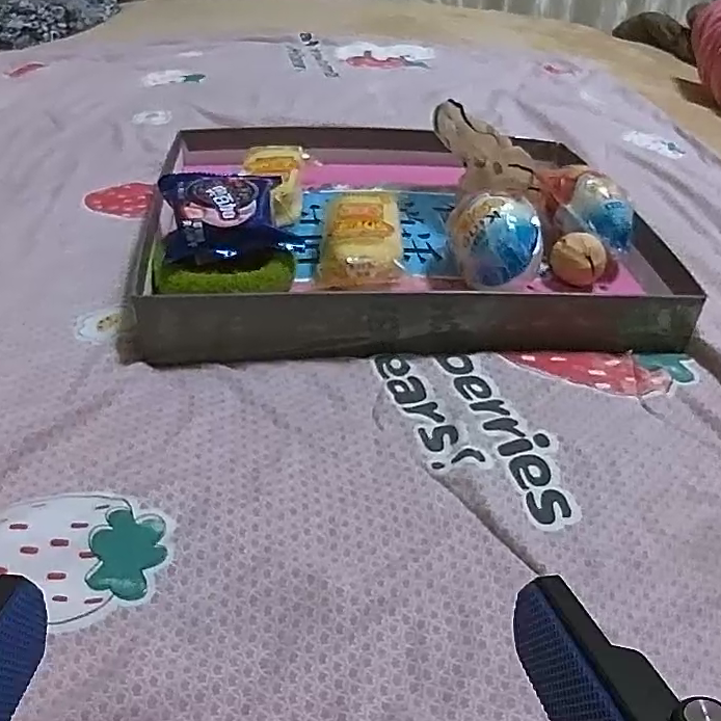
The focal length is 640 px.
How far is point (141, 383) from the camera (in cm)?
27.9
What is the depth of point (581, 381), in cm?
28.6
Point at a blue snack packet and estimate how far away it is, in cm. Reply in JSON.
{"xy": [223, 216], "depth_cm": 31.9}
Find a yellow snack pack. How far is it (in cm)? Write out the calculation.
Pixel: (362, 220)
Edges: (322, 239), (401, 239)
Apparent size = 401 - 322 = 79 px
Physical size: about 4.2 cm
Depth = focal length * physical size / apparent size = 640 * 4.2 / 79 = 34.0 cm
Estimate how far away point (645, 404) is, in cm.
27.0
